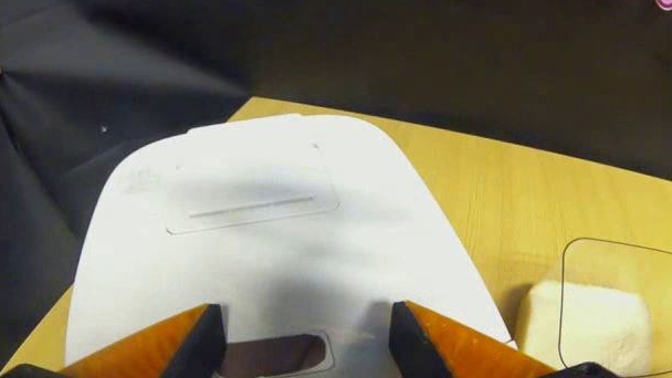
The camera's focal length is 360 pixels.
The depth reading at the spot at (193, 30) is 47cm.
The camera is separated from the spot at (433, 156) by 55cm.
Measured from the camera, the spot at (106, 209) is 22cm away.
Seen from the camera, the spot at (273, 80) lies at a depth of 57cm.
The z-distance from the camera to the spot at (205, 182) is 24cm.
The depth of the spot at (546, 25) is 33cm.
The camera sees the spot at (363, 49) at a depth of 45cm.
